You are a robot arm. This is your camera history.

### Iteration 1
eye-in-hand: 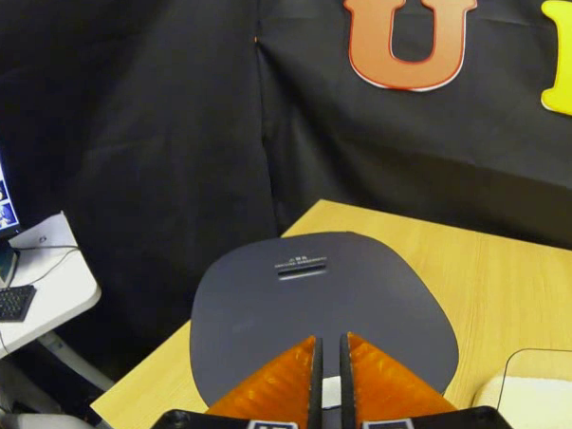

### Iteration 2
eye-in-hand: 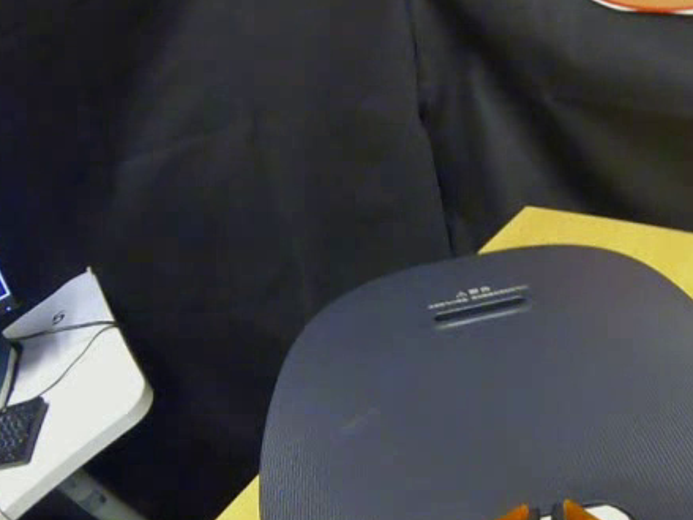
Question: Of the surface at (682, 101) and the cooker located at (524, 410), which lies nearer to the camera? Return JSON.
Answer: {"estimate": "cooker located at (524, 410)"}

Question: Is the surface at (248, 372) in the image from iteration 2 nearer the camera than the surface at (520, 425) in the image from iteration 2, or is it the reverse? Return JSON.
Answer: {"estimate": "surface at (520, 425) in the image from iteration 2"}

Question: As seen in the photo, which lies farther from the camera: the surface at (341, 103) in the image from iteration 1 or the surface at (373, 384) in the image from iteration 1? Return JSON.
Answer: {"estimate": "surface at (341, 103) in the image from iteration 1"}

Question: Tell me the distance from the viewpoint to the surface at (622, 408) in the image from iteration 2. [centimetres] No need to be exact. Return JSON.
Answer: {"estimate_cm": 16}

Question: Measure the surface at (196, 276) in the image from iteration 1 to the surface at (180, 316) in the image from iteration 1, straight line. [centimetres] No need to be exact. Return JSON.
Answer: {"estimate_cm": 22}

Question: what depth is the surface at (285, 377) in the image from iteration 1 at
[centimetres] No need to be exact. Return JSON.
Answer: {"estimate_cm": 10}

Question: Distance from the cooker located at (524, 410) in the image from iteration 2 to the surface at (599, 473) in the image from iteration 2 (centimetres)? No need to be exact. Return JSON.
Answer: {"estimate_cm": 4}

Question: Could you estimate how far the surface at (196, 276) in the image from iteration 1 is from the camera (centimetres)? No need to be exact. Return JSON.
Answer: {"estimate_cm": 98}

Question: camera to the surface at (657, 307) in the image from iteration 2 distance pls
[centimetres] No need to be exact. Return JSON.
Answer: {"estimate_cm": 20}

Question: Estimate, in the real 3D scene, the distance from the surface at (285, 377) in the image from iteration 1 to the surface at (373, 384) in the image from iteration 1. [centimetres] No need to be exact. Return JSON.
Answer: {"estimate_cm": 3}

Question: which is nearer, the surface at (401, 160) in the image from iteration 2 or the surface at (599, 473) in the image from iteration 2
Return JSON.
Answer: {"estimate": "surface at (599, 473) in the image from iteration 2"}

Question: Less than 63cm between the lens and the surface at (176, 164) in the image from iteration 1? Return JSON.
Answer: {"estimate": false}

